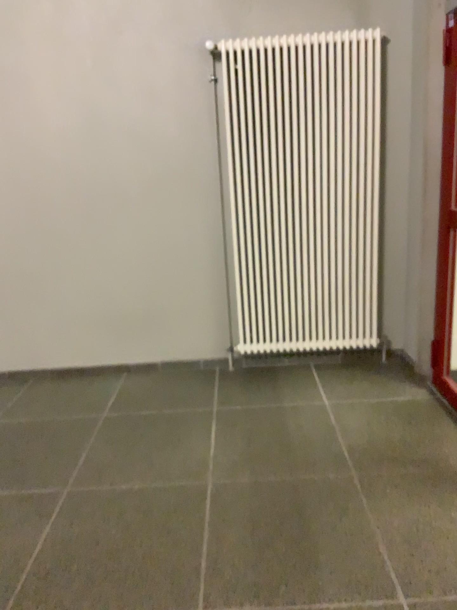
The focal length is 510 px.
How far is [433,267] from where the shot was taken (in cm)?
291

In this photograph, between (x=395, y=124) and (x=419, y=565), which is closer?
(x=419, y=565)

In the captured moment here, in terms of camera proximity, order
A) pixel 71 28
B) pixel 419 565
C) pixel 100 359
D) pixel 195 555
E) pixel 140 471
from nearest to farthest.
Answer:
1. pixel 419 565
2. pixel 195 555
3. pixel 140 471
4. pixel 71 28
5. pixel 100 359

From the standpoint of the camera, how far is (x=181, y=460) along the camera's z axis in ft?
8.47

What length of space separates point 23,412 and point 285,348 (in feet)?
5.81

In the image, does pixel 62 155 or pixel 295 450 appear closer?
pixel 295 450

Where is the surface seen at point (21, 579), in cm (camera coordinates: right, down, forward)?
(-75, 102, 187)

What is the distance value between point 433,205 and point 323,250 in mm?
767

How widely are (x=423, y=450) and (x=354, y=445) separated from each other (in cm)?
33

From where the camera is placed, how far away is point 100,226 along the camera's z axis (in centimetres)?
349

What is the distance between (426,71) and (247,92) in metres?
1.03

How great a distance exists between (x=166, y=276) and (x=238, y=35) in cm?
160

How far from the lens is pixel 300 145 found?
3219 mm

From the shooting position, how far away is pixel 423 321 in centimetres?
309

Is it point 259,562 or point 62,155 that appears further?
point 62,155

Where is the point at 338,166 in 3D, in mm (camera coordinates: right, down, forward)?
(699, -830, 3240)

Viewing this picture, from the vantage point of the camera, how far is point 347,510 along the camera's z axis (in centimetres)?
212

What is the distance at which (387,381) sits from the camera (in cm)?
333

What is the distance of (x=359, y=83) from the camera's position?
10.2 feet

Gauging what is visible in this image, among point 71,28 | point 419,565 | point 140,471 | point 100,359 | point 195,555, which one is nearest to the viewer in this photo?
point 419,565

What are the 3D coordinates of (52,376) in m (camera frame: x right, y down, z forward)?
(-1.27, 0.57, 3.73)

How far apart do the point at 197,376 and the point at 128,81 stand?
6.54 feet

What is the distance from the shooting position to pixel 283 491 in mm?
2285
